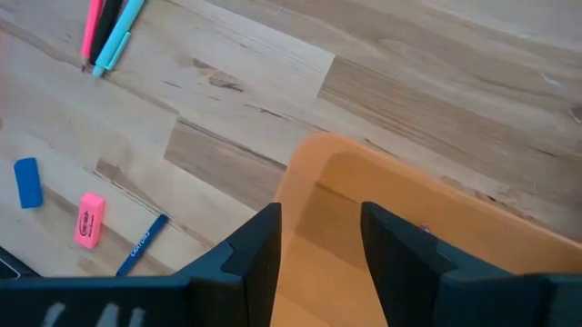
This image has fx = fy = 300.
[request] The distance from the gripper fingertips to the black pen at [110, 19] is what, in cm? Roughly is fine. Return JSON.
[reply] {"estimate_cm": 27}
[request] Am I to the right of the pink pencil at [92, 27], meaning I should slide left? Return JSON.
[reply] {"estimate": true}
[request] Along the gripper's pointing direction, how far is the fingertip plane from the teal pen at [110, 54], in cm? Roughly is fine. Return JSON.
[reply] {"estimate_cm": 18}
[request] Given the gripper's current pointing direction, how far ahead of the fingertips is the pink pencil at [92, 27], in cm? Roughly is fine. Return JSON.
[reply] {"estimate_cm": 19}
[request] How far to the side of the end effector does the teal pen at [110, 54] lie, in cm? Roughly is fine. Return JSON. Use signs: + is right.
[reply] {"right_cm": -18}
